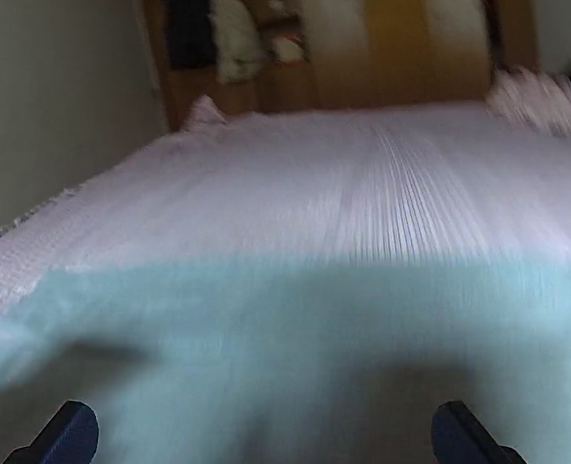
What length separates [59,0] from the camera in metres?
2.18

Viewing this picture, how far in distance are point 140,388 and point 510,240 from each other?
435mm

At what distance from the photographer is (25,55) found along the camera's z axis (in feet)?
6.41

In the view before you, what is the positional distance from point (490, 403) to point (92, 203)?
0.91 meters

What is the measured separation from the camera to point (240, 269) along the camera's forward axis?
463 millimetres

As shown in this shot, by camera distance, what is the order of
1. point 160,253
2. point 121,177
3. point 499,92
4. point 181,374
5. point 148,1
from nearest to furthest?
point 181,374, point 160,253, point 121,177, point 499,92, point 148,1

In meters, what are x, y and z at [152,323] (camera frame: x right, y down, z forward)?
(-0.135, 0.090, 0.383)

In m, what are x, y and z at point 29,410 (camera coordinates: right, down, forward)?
(-0.227, 0.152, 0.276)

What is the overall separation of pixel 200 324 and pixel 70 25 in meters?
2.95

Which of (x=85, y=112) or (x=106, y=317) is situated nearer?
(x=106, y=317)

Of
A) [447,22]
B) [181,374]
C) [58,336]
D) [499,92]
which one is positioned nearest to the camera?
[181,374]

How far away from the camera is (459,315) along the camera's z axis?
326 millimetres

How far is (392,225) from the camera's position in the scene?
1.691ft

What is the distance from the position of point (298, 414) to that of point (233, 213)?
1.416 feet

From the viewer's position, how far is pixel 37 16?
2003 millimetres

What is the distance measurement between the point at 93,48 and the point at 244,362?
10.207 ft

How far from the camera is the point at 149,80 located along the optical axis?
3.41m

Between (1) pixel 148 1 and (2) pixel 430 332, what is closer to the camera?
(2) pixel 430 332

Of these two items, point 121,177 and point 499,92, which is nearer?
point 121,177

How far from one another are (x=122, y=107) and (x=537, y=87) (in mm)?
2899

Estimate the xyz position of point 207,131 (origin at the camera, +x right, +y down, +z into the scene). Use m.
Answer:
(-0.316, -0.425, 1.613)

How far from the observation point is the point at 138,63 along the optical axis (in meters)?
3.22

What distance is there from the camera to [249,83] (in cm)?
325.6
